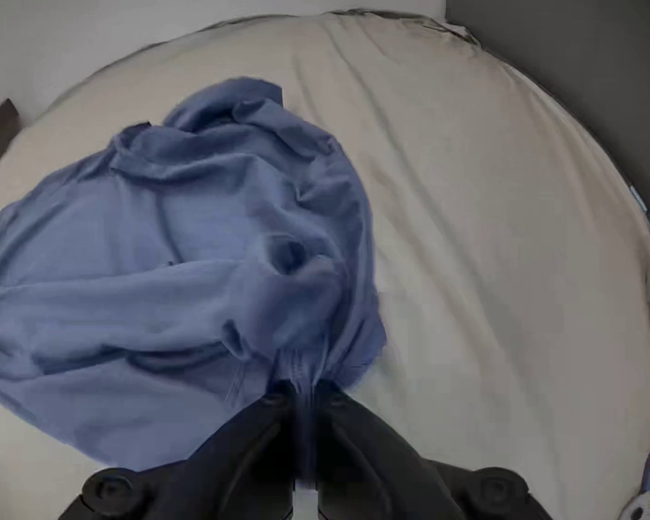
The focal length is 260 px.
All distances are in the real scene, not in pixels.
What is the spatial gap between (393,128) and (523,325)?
0.204m

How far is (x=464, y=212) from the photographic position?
0.181 metres

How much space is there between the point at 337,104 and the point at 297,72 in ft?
0.411

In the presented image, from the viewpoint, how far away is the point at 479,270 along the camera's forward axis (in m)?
0.156

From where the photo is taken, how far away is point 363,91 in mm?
278

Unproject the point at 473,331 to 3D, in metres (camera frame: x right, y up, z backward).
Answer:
(0.088, -0.040, -0.136)

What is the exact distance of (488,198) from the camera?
0.188 meters

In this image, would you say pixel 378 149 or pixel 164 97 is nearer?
pixel 378 149

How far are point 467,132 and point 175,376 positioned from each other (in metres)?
0.334

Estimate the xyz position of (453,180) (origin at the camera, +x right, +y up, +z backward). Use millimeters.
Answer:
(106, 66, -197)

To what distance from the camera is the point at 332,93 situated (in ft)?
0.906

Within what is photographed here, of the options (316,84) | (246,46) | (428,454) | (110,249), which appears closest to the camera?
(428,454)

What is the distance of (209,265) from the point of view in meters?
0.141

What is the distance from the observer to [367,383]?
126 millimetres

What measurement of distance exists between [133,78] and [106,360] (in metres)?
0.729

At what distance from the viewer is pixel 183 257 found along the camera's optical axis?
0.159m

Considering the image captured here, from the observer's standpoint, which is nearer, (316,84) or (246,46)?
(316,84)

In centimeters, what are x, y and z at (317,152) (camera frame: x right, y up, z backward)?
(-0.5, 8.5, -19.6)

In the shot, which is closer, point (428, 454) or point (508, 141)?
point (428, 454)

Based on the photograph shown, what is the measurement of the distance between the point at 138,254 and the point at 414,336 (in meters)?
0.190

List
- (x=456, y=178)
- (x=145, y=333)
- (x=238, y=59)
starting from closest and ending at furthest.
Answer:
(x=145, y=333)
(x=456, y=178)
(x=238, y=59)

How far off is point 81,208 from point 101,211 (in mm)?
41

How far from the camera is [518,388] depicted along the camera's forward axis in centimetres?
11.7
